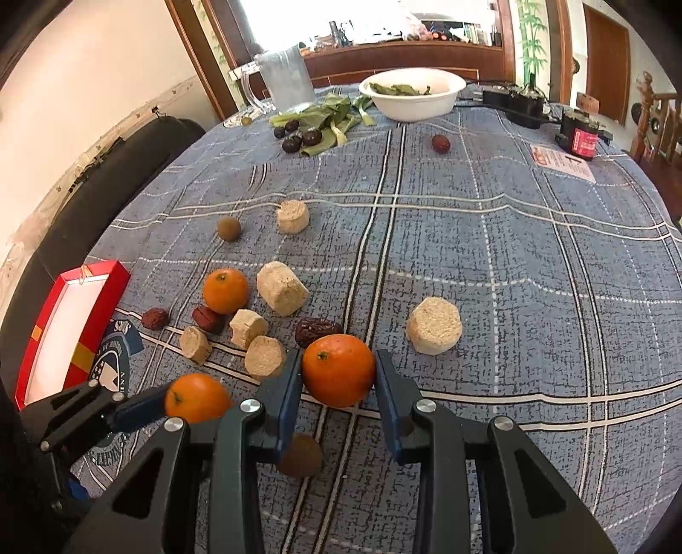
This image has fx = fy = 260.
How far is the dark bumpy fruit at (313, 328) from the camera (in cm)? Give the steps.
Real size ≈ 2.2 cm
Edge pixels: (295, 336), (332, 321)
Apparent size = sqrt((332 - 295)^2 + (336 - 321)^2) = 40 px
Distance = focal length * real size / apparent size = 260 * 2.2 / 40 = 14.3 cm
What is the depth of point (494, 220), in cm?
16.9
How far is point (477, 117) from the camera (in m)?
0.273
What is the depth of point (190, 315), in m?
0.186
